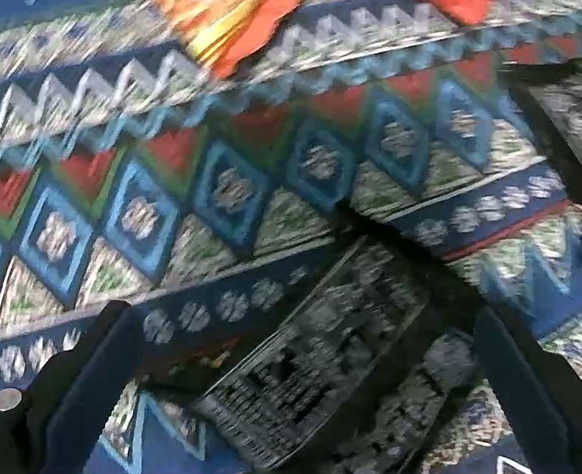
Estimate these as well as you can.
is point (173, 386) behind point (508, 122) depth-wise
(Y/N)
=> N.
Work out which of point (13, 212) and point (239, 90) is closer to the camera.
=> Point (13, 212) is in front.
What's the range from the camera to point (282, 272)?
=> 16.9cm from the camera.
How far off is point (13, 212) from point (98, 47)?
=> About 7.9cm.
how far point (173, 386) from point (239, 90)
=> About 11.9cm apart.
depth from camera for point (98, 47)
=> Its depth is about 16.9cm.
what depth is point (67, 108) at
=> Somewhere near 16.2cm.
